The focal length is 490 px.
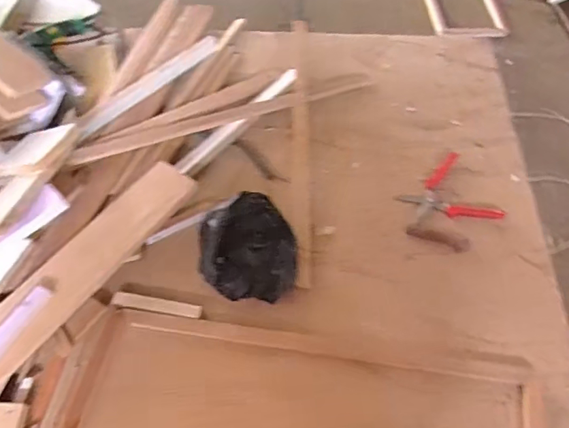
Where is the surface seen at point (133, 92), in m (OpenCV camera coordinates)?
(-0.323, -0.259, 1.051)

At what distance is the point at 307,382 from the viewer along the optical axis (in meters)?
0.790

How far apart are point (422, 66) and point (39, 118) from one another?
0.843 meters

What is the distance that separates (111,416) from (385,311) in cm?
43.6

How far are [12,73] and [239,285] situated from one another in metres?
0.632

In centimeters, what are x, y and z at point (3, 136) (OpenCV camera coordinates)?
(-54.4, -14.9, 95.3)

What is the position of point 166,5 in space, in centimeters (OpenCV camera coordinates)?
(-29.0, -51.1, 121.2)

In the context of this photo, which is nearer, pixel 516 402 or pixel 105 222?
pixel 516 402

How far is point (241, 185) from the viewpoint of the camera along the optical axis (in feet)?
3.090

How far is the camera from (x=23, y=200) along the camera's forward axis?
72.3cm

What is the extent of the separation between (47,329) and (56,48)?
71.1cm

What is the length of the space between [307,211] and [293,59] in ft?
1.335

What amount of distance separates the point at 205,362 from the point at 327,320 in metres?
0.208

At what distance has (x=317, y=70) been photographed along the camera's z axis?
1.067 m

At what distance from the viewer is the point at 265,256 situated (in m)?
0.791

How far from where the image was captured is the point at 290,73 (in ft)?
3.519

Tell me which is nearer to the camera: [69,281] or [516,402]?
[516,402]

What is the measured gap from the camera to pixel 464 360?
2.356ft

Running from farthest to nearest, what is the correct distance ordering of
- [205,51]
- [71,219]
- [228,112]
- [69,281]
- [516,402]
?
1. [205,51]
2. [228,112]
3. [71,219]
4. [69,281]
5. [516,402]

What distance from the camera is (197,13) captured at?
4.005 ft

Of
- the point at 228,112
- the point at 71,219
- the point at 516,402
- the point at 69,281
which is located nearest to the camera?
the point at 516,402

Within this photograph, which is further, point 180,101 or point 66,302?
point 180,101

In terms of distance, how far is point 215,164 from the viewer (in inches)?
37.84
